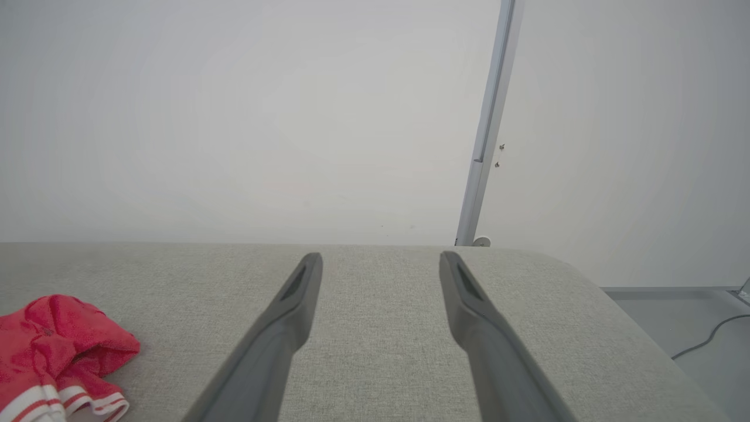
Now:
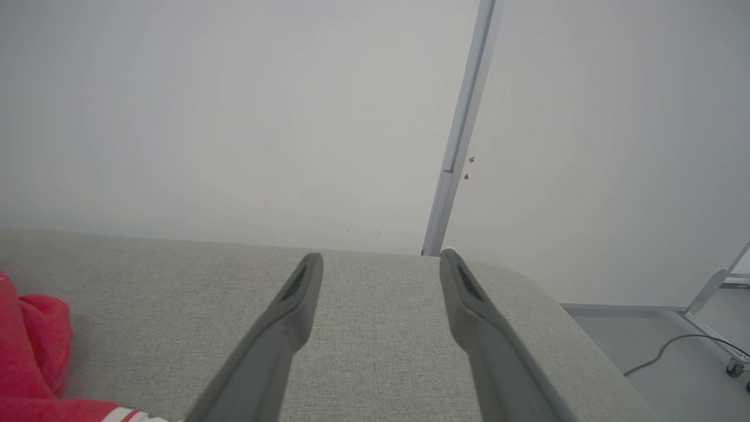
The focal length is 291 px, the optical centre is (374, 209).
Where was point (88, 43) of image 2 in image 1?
[138, 71]
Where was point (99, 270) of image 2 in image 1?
[171, 274]
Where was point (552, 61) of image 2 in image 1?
[581, 40]
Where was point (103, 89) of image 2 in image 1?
[154, 112]
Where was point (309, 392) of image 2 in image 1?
[365, 373]
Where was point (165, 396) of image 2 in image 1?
hidden
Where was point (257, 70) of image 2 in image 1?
[289, 81]
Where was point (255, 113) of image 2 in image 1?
[290, 121]
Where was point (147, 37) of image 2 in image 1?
[189, 60]
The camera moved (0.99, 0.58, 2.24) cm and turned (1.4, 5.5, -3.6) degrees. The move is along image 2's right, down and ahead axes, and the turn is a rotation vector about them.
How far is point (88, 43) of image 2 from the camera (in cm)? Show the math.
Same point in image 1: (138, 71)
Lens distortion: too large to triangulate
Estimated depth ≈ 41.7 cm
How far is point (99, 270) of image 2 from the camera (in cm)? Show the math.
Same point in image 1: (171, 274)
Lens distortion: too large to triangulate
Estimated depth ≈ 31.5 cm
